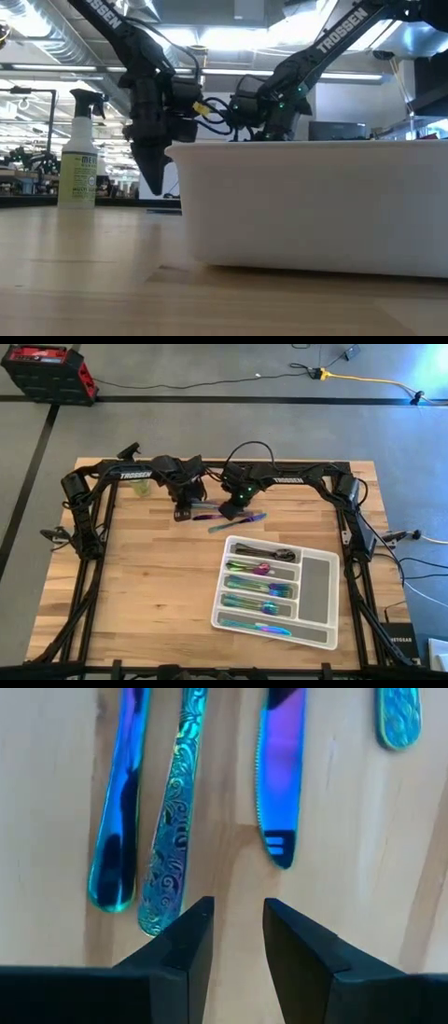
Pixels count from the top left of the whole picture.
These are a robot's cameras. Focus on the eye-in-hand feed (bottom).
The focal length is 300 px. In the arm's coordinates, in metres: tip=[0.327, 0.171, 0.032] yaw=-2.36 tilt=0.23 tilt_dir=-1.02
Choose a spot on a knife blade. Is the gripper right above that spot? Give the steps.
Knife blade: pixel (281, 781)
Spot straight below the gripper: (230, 893)
Gap right in the image ≈ 0.022 m
Gap up in the image ≈ 0.050 m
Image right, in the arm's axes = (cos(yaw), sin(yaw)) = (cos(-2.36), sin(-2.36)) = (-0.710, -0.704)
Image up, in the arm's axes = (-sin(yaw), cos(yaw)) = (0.704, -0.710)
Move = gap right × image right + gap up × image up = 0.022 × (-0.710, -0.704) + 0.050 × (0.704, -0.710) = (0.020, -0.051) m
Target = tip + move = (0.327, 0.171) + (0.020, -0.051) = (0.347, 0.120) m
Length of the move = √(0.020² + (-0.051)²) = 0.055 m
Lined up (within 0.02 m)? 0.055 ≥ 0.02, so no
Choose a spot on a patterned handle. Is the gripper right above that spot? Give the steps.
Patterned handle: pixel (172, 837)
Spot straight below the gripper: (230, 893)
Gap right in the image ≈ -0.026 m
Gap up in the image ≈ 0.026 m
Image right, in the arm's axes = (cos(yaw), sin(yaw)) = (cos(-2.36), sin(-2.36)) = (-0.710, -0.704)
Image up, in the arm's axes = (-sin(yaw), cos(yaw)) = (0.704, -0.710)
Move = gap right × image right + gap up × image up = -0.026 × (-0.710, -0.704) + 0.026 × (0.704, -0.710) = (0.037, 0.000) m
Target = tip + move = (0.327, 0.171) + (0.037, 0.000) = (0.364, 0.171) m
Length of the move = √(0.037² + 0.000²) = 0.037 m
Lined up (within 0.02 m)? 0.037 ≥ 0.02, so no
